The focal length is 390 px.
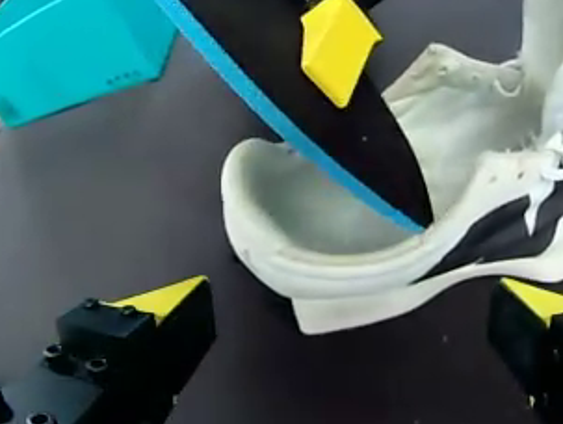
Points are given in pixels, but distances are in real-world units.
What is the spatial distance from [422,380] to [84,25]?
0.428m

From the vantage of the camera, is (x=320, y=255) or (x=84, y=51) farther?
(x=84, y=51)

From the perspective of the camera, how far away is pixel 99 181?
0.366 meters

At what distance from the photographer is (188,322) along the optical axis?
9.9 cm

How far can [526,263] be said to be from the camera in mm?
189

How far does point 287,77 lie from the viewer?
0.353 feet

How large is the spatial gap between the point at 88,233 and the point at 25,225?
0.378 feet

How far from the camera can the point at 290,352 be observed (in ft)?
0.779

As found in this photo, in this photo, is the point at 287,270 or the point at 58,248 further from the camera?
the point at 58,248

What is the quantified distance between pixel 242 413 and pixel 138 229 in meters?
0.172

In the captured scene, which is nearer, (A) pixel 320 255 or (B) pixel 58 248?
(A) pixel 320 255

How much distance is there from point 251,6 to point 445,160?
0.448 feet

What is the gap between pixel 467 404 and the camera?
18.8 centimetres

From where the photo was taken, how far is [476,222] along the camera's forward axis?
0.148 meters

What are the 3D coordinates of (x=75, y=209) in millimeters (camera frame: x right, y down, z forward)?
(-209, 6, 360)

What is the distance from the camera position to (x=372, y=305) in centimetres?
21.8

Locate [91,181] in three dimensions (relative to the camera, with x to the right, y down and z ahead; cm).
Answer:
(-19.5, -2.2, 37.0)
